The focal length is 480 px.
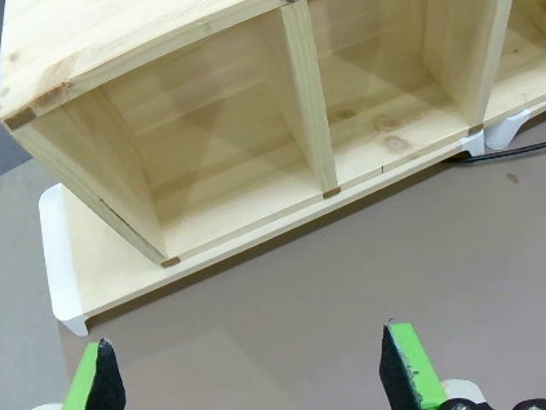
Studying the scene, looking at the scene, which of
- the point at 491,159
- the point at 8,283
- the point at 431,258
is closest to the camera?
the point at 431,258

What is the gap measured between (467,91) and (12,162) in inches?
55.71

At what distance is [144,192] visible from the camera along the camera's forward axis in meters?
0.535

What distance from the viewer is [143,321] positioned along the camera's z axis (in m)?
0.564

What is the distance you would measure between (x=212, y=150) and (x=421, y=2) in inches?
11.94

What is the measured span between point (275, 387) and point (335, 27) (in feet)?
1.406

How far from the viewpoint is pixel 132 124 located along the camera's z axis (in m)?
0.586

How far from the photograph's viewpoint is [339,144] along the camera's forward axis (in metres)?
0.542

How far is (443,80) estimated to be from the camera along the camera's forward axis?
0.539 m

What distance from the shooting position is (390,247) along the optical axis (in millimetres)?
545

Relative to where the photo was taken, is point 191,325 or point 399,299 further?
point 191,325

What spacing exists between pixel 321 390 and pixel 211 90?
0.375 m

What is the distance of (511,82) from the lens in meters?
0.531

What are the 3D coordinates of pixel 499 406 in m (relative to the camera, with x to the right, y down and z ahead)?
(0.236, 0.211, 0.436)

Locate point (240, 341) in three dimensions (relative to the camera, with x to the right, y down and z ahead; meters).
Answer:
(-0.036, 0.154, 0.530)

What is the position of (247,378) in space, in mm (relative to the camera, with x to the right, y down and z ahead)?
(-28, 191, 509)

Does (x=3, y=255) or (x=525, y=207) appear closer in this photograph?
(x=525, y=207)

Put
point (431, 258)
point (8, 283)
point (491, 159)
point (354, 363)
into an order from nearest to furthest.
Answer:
point (354, 363), point (431, 258), point (491, 159), point (8, 283)

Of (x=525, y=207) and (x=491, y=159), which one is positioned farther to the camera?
(x=491, y=159)

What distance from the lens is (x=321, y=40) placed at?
0.577m

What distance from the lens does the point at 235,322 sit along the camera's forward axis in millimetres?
542

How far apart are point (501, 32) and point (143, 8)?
31.3cm

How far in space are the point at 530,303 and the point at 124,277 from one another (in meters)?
0.464
